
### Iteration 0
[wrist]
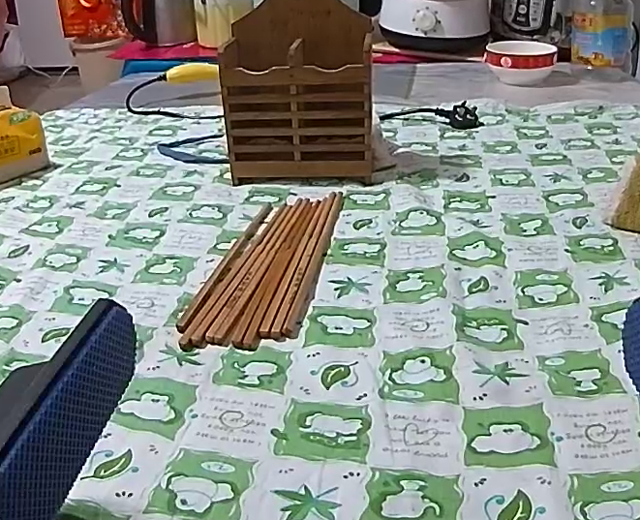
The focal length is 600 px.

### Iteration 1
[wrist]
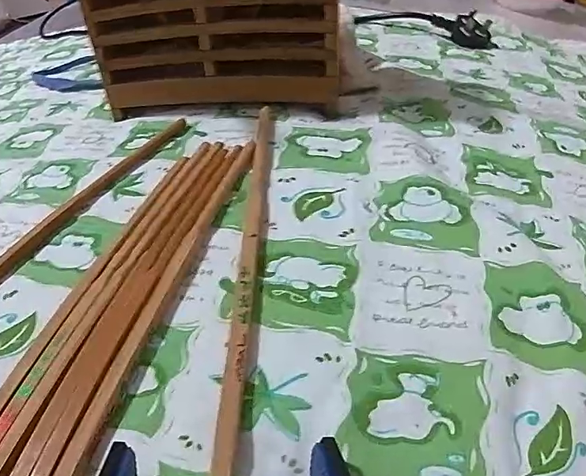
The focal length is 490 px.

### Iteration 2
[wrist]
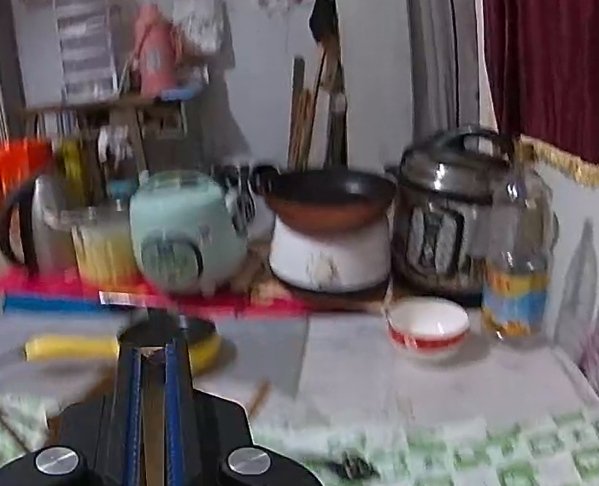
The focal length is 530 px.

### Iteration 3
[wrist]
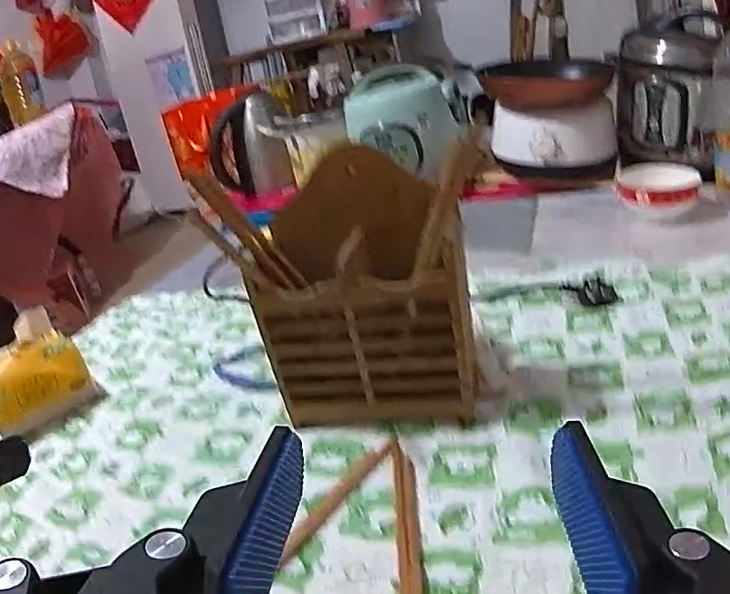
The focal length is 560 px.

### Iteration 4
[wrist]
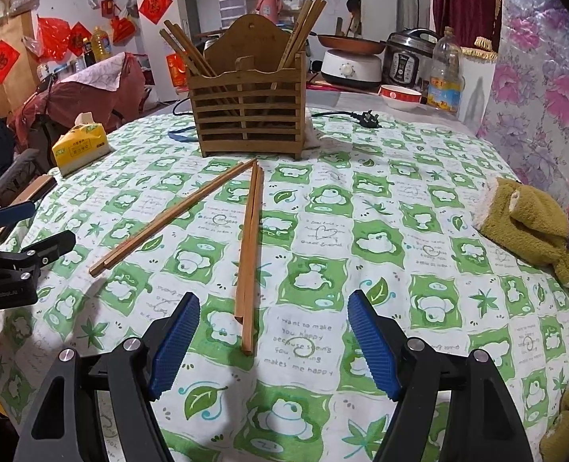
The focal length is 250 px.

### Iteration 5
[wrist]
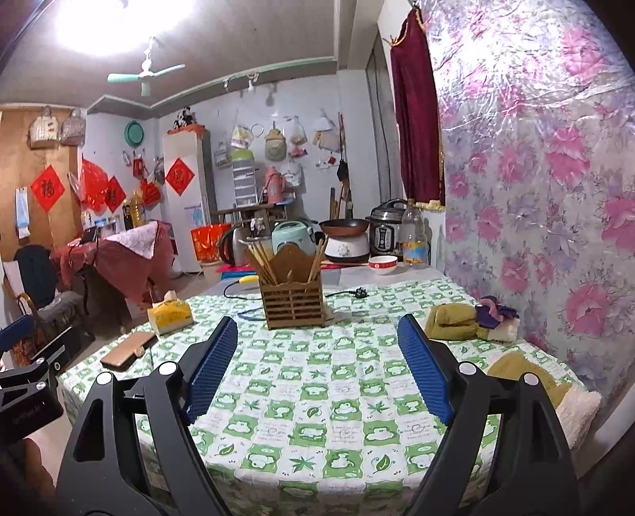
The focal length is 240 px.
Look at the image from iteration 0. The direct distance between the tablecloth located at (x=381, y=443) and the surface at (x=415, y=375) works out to 5.8 cm.
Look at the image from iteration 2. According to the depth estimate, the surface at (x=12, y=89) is 227.7 cm from the camera.
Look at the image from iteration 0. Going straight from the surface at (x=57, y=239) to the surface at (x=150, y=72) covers 84.5 cm.
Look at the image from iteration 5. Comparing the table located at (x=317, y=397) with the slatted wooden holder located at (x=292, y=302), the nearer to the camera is the table.
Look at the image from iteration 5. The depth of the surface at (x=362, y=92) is 217.7 cm.
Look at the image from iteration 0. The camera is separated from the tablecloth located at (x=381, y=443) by 28.8 cm.
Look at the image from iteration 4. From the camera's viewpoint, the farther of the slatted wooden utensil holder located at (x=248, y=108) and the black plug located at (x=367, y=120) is the black plug.
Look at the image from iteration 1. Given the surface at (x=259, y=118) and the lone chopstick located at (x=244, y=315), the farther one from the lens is the surface at (x=259, y=118).
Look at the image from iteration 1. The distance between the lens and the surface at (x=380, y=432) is 12.6 cm.
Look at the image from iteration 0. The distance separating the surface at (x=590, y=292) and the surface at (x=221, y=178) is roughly 38.0 cm.
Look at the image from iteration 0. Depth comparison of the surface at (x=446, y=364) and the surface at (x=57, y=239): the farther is the surface at (x=57, y=239).
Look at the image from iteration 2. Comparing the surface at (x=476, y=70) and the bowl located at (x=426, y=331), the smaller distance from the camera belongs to the bowl located at (x=426, y=331).
